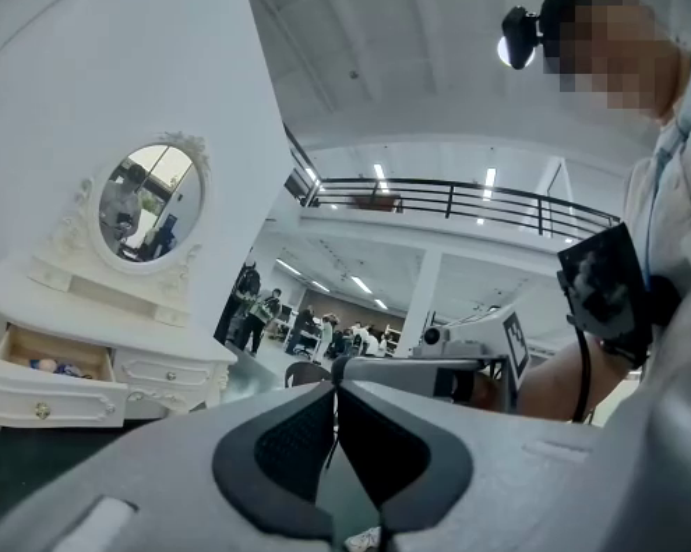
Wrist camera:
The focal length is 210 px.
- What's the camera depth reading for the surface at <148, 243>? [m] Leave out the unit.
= 0.748
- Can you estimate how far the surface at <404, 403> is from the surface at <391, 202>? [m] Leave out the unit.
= 3.631
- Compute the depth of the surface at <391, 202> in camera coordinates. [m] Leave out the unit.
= 3.392
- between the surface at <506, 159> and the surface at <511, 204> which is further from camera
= surface at <506, 159>
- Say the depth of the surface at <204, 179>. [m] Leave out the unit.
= 0.876
